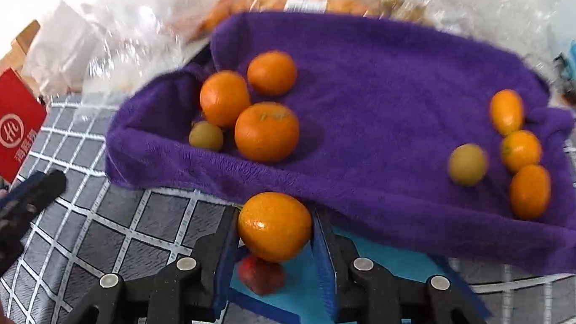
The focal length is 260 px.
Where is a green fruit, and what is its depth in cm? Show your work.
Location: (205, 135)
Endpoints: (190, 131), (223, 139)
Span in the image = √((223 - 190)² + (139 - 131)²) = 34 px
Actual span ≈ 2.4 cm
Depth = focal length · actual span / span in the image = 260 · 2.4 / 34 = 18.4 cm
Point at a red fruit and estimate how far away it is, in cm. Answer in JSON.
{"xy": [260, 276], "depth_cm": 11.7}
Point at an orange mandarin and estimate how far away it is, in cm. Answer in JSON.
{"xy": [274, 227], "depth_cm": 10.2}
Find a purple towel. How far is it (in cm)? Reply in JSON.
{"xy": [375, 98], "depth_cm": 19.9}
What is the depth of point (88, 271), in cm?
13.8
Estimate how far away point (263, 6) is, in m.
0.306
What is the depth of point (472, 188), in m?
0.134
